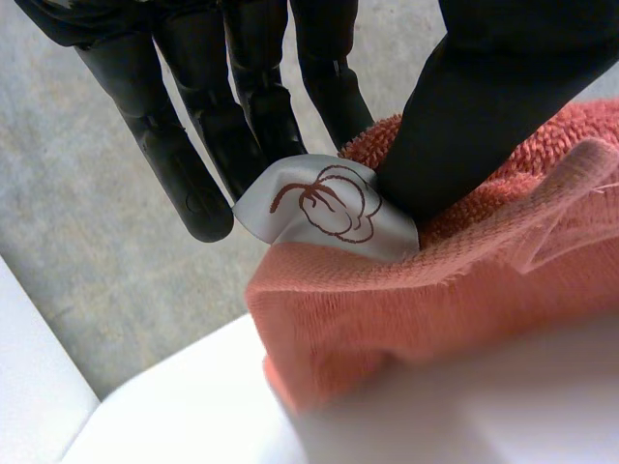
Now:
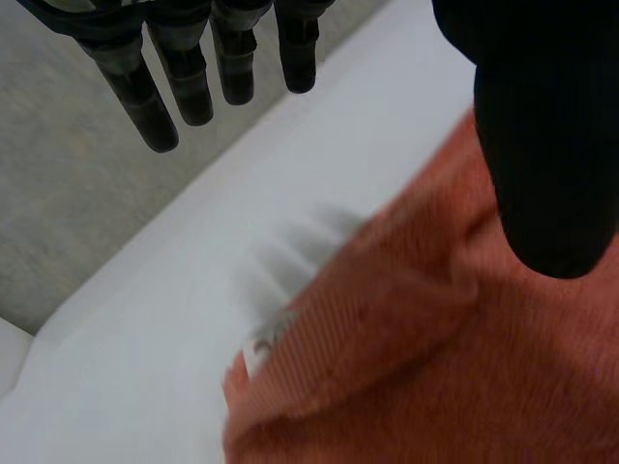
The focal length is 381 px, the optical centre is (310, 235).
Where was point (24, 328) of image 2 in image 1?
[95, 390]
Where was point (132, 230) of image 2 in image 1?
[222, 320]
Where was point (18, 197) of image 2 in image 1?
[139, 265]
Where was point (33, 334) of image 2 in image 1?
[100, 400]
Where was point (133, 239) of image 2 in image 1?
[221, 329]
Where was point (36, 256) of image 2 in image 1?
[132, 322]
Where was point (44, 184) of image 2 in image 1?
[163, 258]
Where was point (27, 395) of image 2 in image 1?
out of view
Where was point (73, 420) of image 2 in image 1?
out of view
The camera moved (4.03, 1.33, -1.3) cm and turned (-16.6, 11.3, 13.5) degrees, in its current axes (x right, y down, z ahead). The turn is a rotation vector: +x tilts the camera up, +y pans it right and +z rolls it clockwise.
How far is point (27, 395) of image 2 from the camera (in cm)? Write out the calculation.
Same point in image 1: out of view, so can't triangulate
Depth by eye ≈ 39.1 cm
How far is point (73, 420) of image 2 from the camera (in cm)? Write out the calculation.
Same point in image 1: out of view, so can't triangulate
Depth by eye ≈ 29.1 cm
